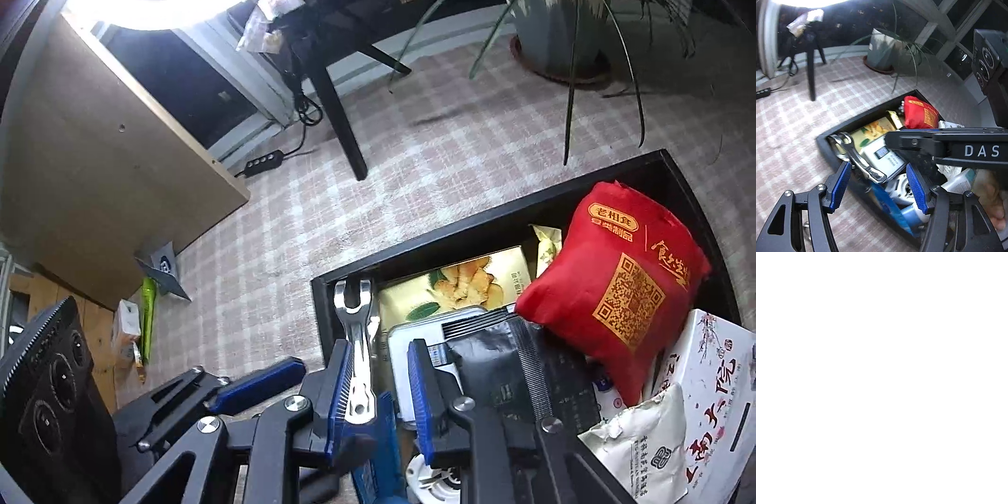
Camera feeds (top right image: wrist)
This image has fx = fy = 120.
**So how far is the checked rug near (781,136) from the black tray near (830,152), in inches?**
approximately 4.9 inches

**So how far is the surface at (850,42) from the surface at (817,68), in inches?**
approximately 7.7 inches

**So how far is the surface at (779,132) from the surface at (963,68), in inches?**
approximately 65.1 inches

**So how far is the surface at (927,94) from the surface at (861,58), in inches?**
approximately 12.2 inches

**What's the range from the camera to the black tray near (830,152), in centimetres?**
approximately 16.1 centimetres

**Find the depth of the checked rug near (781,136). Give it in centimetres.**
approximately 17.3 centimetres

